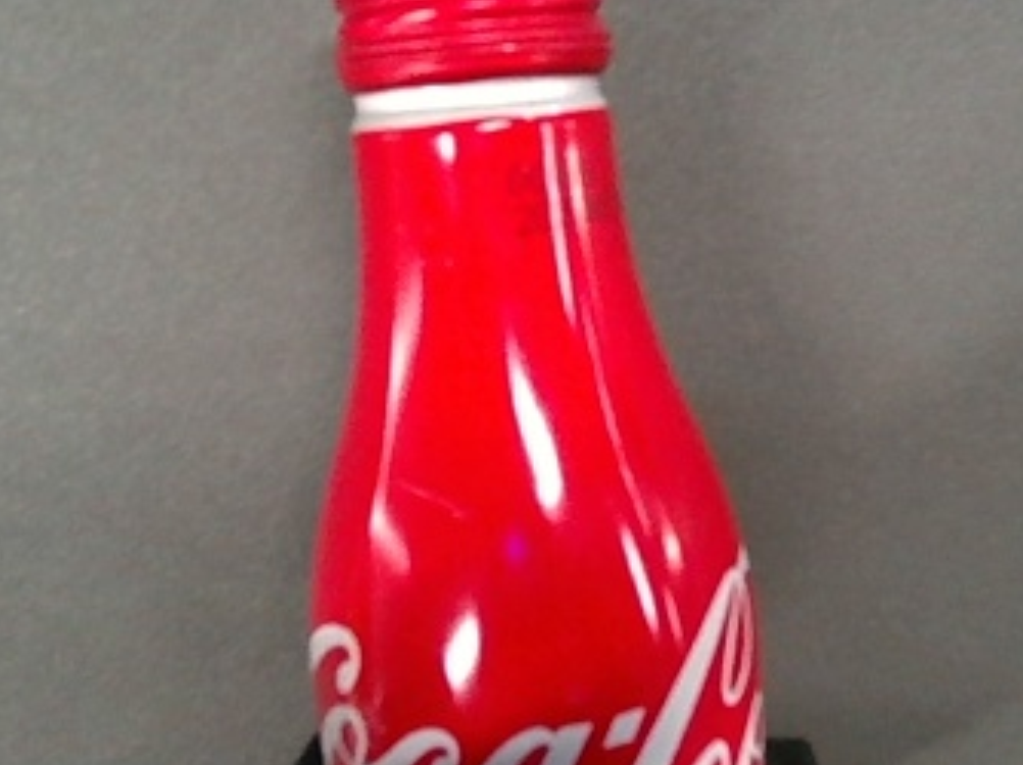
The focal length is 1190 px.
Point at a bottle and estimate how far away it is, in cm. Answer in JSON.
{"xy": [534, 662], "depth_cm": 11.3}
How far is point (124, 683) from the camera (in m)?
0.159
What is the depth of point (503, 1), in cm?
11.1
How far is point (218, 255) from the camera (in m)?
0.147
